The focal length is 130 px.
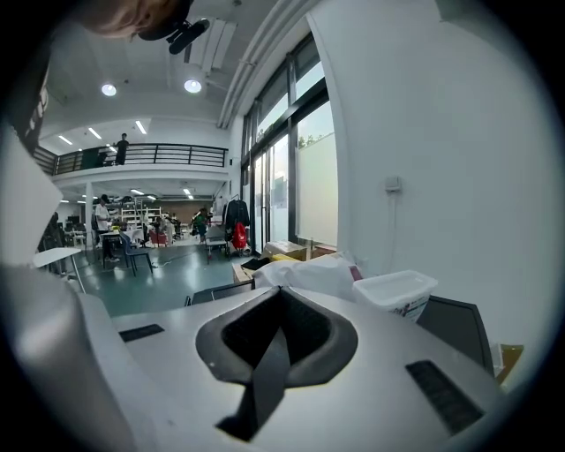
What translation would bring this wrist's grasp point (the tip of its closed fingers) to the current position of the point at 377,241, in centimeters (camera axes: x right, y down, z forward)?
(60.0, 6.4, 60.1)

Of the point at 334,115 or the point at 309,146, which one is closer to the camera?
the point at 334,115

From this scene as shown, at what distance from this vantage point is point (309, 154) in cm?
160.0

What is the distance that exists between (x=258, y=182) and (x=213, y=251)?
2.275 metres

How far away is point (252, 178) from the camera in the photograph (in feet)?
10.242

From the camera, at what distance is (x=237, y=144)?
12.817ft

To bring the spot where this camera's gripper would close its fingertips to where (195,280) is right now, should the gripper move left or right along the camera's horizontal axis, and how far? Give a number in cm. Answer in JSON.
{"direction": "left", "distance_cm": 136.6}

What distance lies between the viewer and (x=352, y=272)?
0.269 meters

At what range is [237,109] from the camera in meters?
3.612

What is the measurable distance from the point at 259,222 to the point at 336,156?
232.0 cm

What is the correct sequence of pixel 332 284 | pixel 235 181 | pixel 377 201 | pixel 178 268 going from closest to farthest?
pixel 332 284, pixel 377 201, pixel 178 268, pixel 235 181

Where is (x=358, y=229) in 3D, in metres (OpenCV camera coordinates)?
(0.518, 0.044, 0.807)

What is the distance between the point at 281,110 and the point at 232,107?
9.084 feet

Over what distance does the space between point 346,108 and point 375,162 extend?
0.515m

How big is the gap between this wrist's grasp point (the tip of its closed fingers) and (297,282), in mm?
180

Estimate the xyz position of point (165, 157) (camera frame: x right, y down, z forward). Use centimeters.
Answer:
(-405.5, -228.6, 352.8)

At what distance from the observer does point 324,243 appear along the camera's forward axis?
1.464 meters

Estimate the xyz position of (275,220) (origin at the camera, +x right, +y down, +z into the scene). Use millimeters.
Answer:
(-85, -38, 2294)

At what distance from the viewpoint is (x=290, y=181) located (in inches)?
73.16

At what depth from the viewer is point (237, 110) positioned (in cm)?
364.0

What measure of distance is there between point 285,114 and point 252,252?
9.722ft

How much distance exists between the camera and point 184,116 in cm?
356.6

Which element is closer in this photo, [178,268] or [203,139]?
[178,268]

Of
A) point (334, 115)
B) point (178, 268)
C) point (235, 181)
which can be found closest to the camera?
point (334, 115)

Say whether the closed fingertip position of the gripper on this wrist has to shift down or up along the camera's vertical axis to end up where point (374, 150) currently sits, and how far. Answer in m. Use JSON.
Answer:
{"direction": "up", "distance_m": 0.501}

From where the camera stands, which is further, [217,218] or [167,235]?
[167,235]

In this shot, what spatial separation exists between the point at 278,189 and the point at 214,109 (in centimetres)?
504.5
